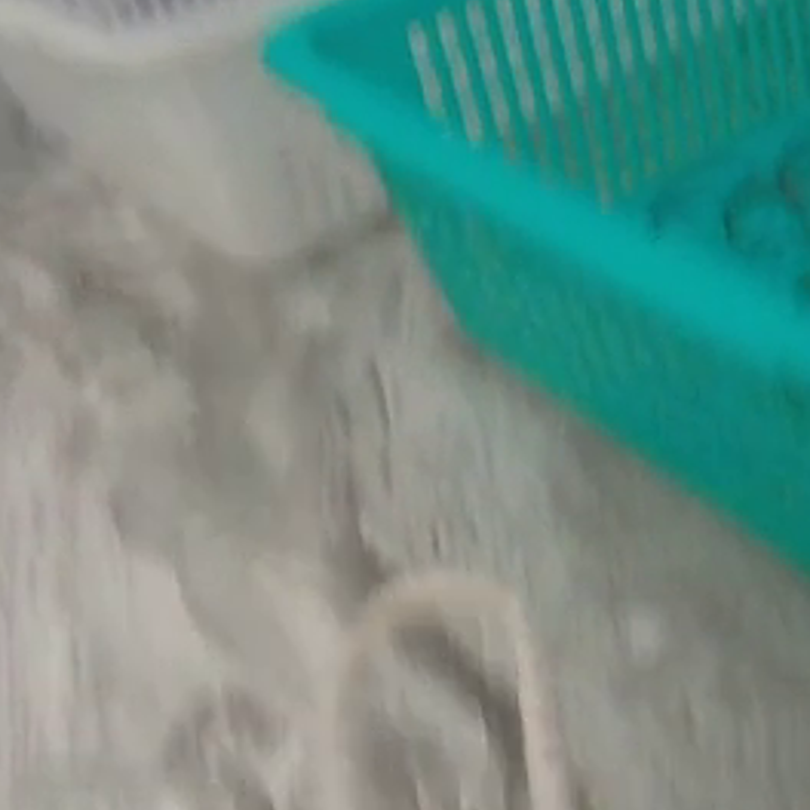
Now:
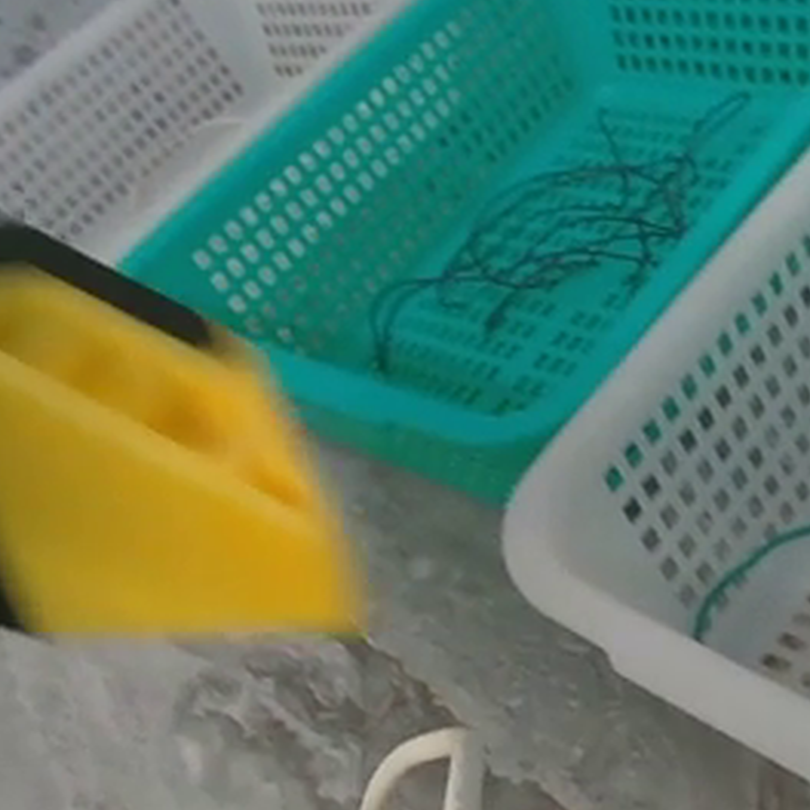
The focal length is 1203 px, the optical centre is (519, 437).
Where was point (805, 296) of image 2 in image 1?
out of view
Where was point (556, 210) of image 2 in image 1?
out of view
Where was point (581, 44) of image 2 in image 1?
out of view
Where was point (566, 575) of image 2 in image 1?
out of view
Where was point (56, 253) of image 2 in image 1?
moved
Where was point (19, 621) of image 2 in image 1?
moved
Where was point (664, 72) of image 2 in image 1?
out of view
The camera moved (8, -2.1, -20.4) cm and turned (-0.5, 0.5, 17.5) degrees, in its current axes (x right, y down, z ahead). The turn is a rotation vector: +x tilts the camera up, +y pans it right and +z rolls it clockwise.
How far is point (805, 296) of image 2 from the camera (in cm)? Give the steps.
In image 1: out of view, so can't triangulate
Depth ≈ 41.7 cm
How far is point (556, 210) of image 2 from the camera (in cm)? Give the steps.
In image 1: out of view, so can't triangulate
Depth ≈ 63.0 cm
